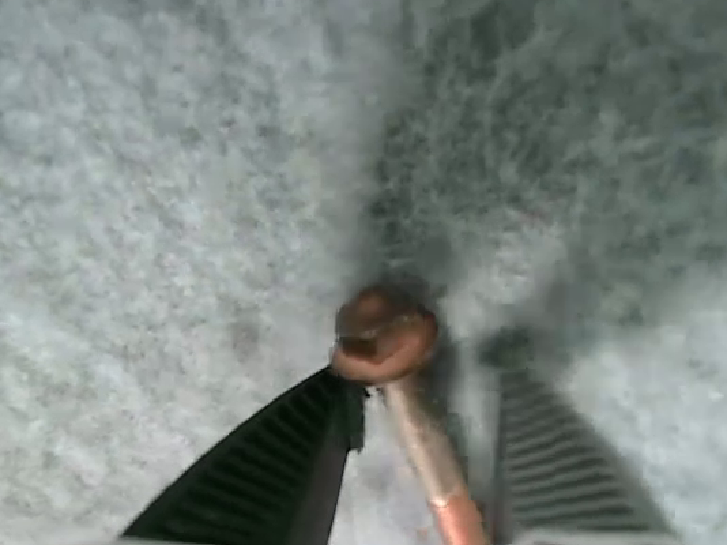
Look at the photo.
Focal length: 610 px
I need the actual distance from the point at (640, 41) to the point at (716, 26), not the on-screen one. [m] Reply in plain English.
Measured point to point, the point at (640, 41) and the point at (716, 26) are 0.011 m apart.
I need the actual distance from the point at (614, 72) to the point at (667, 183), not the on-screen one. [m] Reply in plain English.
Measured point to point, the point at (614, 72) and the point at (667, 183) are 0.021 m apart.
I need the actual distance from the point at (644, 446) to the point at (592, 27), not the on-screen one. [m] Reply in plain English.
Measured point to point, the point at (644, 446) and the point at (592, 27) are 0.082 m apart.
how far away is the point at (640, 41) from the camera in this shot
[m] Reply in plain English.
Seen from the camera, the point at (640, 41) lies at a depth of 0.091 m.
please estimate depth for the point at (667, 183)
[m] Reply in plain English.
The point at (667, 183) lies at roughly 0.099 m from the camera.
